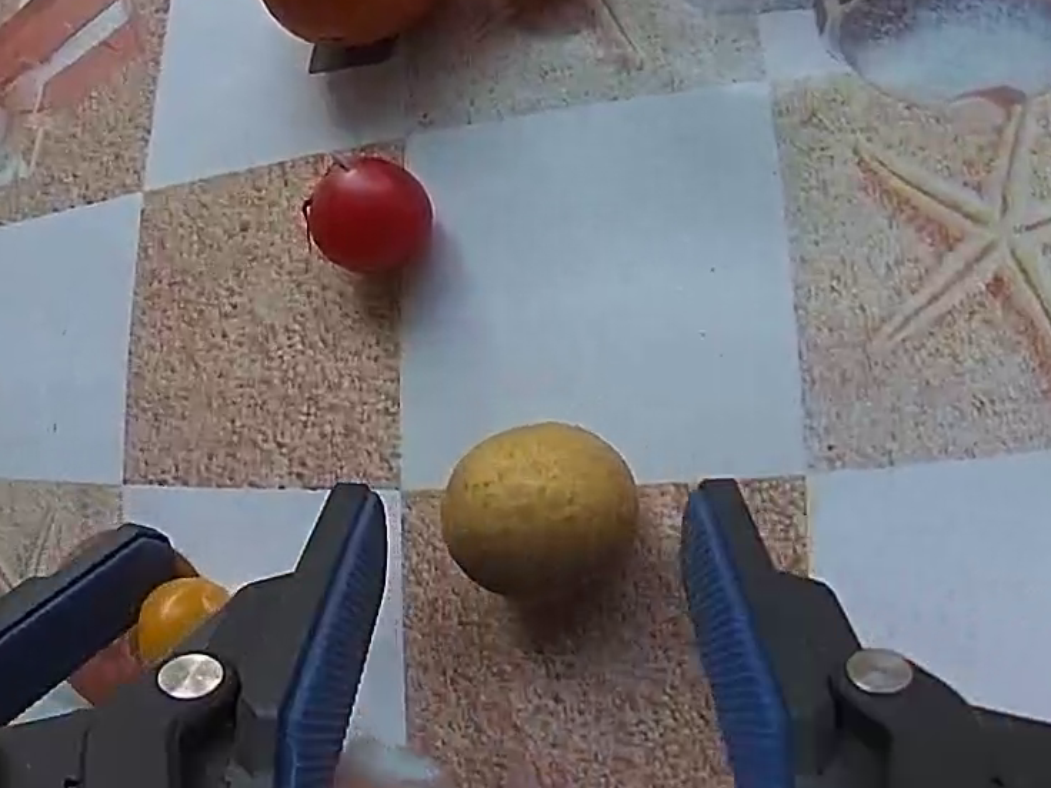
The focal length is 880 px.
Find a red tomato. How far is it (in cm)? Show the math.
Location: (364, 211)
Edge pixels: (320, 179), (418, 253)
Size in the image = √((418 - 320)² + (253 - 179)²) = 123 px
True size ≈ 2.1 cm
Depth = focal length · true size / size in the image = 880 · 2.1 / 123 = 15.0 cm
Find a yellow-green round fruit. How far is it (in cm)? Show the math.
Location: (539, 514)
Edge pixels: (444, 534), (634, 487)
Size in the image = √((634 - 444)² + (534 - 487)²) = 196 px
True size ≈ 2.7 cm
Depth = focal length · true size / size in the image = 880 · 2.7 / 196 = 12.1 cm
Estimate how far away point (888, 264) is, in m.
0.13
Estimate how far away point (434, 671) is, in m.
0.14
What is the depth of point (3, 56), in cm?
21.4
